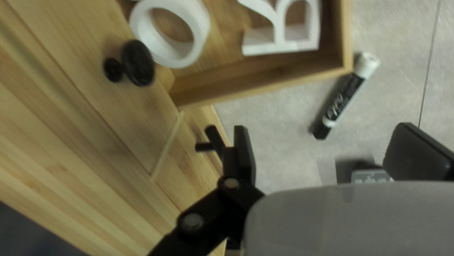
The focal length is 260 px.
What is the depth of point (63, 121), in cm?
15.8
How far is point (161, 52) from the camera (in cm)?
23.7
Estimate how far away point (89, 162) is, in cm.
18.6
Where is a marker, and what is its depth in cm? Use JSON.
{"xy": [368, 62], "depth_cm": 25.2}
